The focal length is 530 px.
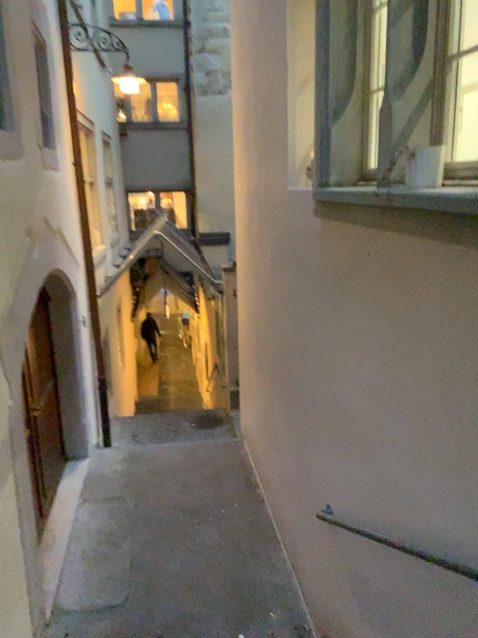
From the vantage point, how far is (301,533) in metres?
3.56

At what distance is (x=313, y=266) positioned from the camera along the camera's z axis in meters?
2.97

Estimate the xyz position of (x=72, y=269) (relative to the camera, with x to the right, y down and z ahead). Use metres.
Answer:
(-1.54, -0.40, 4.92)

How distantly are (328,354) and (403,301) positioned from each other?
984 millimetres

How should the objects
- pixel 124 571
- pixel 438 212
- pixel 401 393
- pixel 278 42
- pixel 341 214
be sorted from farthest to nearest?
pixel 124 571, pixel 278 42, pixel 341 214, pixel 401 393, pixel 438 212

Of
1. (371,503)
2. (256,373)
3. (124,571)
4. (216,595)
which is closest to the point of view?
(371,503)

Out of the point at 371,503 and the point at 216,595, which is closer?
the point at 371,503

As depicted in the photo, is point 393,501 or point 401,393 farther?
point 393,501

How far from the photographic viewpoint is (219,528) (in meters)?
4.45

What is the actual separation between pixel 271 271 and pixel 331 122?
157 centimetres

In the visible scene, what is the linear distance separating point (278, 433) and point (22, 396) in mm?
2012

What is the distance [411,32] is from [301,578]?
331 cm

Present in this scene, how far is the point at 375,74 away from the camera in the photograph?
2.60 metres

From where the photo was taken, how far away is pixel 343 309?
250cm

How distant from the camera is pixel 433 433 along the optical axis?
1688 mm

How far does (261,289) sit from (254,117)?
1.52 meters

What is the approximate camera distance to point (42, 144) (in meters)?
3.89

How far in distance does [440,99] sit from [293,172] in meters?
1.51

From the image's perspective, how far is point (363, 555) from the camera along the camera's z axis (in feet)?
7.98

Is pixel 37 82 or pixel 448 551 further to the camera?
pixel 37 82

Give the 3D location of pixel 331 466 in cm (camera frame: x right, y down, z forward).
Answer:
(51, 84, 287)

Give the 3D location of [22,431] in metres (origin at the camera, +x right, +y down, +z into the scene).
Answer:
(-1.17, 0.65, 2.88)

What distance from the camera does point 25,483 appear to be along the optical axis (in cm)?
288
